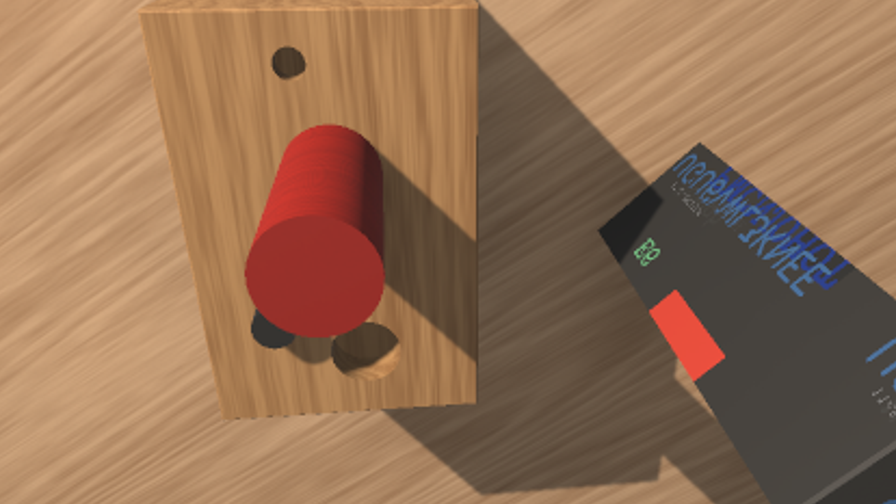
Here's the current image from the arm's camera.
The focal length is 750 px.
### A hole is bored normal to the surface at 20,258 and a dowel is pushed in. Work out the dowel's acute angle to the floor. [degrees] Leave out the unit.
90

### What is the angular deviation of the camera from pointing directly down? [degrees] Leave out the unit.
25

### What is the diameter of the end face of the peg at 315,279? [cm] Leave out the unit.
2

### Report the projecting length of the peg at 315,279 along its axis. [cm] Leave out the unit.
5

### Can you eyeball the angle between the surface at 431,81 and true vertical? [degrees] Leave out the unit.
90

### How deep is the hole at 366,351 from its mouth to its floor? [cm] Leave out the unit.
1

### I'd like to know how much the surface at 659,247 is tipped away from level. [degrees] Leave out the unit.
90

